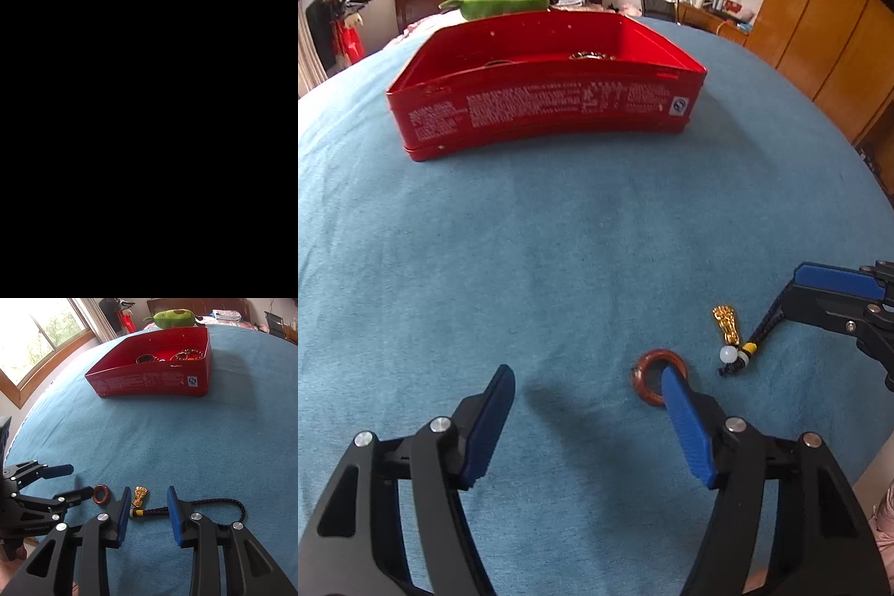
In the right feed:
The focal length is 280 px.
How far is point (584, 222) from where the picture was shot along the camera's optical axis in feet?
0.550

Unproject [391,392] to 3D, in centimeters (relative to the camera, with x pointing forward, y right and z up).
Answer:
(11.6, -11.0, -5.1)

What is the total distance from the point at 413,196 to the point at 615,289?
0.155m

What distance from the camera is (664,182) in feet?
0.624

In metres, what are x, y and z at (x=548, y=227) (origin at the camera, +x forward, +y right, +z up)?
(0.163, -0.028, 0.042)

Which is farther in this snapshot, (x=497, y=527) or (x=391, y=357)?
(x=391, y=357)

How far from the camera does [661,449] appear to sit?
12.7 centimetres

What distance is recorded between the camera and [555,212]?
0.168m

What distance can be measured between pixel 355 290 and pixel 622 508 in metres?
0.201

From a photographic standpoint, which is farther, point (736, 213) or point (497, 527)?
point (736, 213)

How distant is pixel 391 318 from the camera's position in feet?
0.428

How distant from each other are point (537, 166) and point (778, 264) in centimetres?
19.1

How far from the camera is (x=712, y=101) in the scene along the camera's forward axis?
0.264m

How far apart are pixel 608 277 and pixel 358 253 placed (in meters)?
0.170

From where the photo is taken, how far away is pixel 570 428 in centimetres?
12.6

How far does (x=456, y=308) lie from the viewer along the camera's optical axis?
0.139 metres

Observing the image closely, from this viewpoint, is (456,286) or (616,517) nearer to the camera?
(616,517)

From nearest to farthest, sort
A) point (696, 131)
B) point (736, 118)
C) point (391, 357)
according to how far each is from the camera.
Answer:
point (391, 357), point (696, 131), point (736, 118)

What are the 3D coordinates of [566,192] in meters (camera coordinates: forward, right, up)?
(0.174, -0.019, 0.069)

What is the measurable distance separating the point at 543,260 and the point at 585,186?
0.204 feet

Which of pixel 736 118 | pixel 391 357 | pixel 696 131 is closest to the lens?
pixel 391 357

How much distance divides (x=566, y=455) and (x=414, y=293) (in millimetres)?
120

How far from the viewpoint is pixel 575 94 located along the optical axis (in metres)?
0.166
